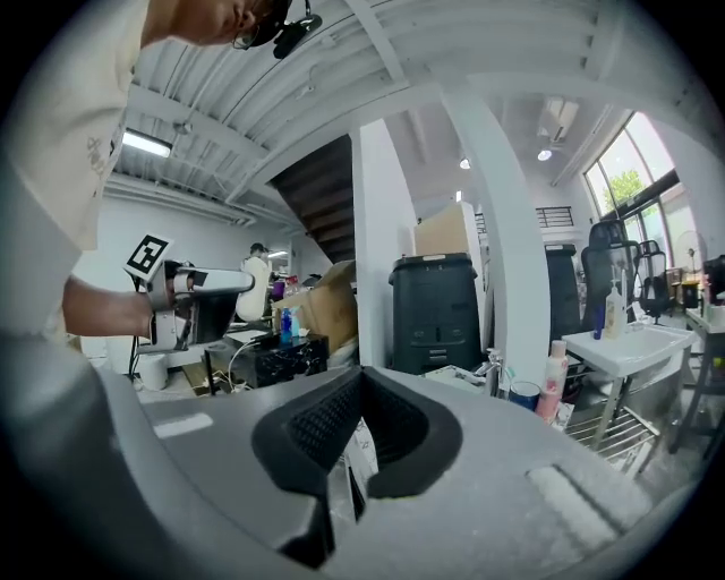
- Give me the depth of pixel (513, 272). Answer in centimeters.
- 59.2 cm or so.
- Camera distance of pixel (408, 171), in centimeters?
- It's roughly 493.4 cm from the lens.
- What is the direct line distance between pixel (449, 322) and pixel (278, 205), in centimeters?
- The distance is about 295.7 cm.
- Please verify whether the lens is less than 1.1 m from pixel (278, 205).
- No.
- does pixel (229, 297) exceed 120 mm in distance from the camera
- Yes.
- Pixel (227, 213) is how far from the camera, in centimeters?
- Around 219.9 cm.
